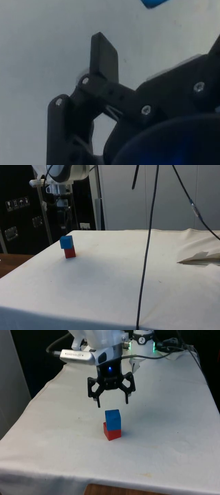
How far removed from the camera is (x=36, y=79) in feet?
1.554

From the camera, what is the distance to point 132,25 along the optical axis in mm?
411

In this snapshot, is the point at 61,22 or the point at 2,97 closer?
the point at 61,22

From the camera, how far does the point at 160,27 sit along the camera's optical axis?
41.0 centimetres

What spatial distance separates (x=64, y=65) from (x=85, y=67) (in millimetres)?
23

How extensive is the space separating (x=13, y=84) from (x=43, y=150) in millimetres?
127

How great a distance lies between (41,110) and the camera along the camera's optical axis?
0.511m

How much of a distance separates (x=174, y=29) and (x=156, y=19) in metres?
0.022

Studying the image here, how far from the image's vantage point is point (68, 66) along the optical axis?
0.456 meters

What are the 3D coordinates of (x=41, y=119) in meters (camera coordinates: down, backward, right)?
(0.048, -0.523, -0.088)

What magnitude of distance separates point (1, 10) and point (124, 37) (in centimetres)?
12.7

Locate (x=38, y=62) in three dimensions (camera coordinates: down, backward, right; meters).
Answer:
(-0.022, -0.454, -0.080)

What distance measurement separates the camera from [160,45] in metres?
0.425

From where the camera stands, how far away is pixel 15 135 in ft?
1.800

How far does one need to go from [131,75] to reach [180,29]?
0.267 feet

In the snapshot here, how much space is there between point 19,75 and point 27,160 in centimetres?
16.6

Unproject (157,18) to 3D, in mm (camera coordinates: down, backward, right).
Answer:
(-64, -402, 47)

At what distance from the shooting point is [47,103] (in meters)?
0.501

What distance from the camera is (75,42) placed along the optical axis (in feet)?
1.415

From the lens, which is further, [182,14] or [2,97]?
[2,97]
